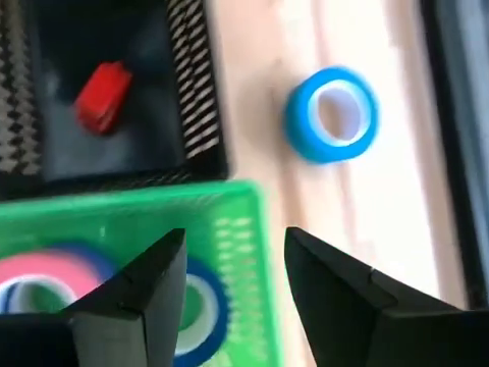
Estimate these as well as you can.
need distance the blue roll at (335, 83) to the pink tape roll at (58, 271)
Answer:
196mm.
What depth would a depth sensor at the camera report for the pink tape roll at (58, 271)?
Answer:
144mm.
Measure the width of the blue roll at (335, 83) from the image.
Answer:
61mm.
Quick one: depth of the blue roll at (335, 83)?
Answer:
216mm.
